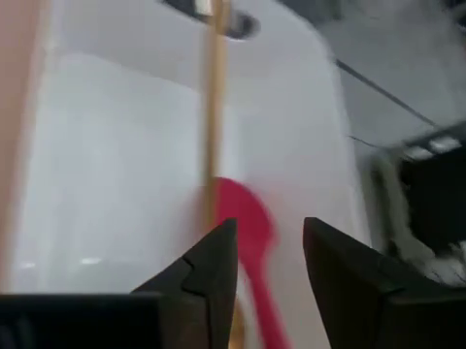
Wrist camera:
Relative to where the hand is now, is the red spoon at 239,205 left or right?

Left

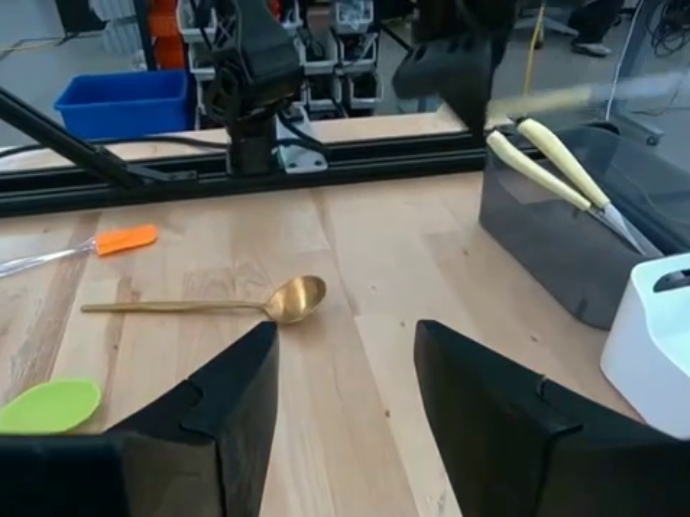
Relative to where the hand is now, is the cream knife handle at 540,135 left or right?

Right

